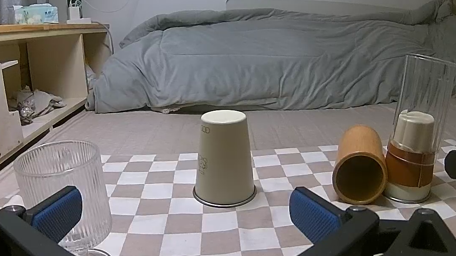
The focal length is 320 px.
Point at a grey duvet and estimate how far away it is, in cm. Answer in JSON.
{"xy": [292, 57], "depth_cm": 109.5}
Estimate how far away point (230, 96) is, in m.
1.064
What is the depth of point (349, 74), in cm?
107.5
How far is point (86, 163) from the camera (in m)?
0.231
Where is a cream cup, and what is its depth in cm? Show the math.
Position in the image: (224, 160)
Endpoints: (197, 158), (252, 158)
Size in the image = 252 - 197 = 55 px
Real size ≈ 6.8 cm
Distance = focal length × real size / size in the image = 320 × 6.8 / 55 = 39.6 cm
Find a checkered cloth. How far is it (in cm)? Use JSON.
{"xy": [271, 237], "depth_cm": 30.5}
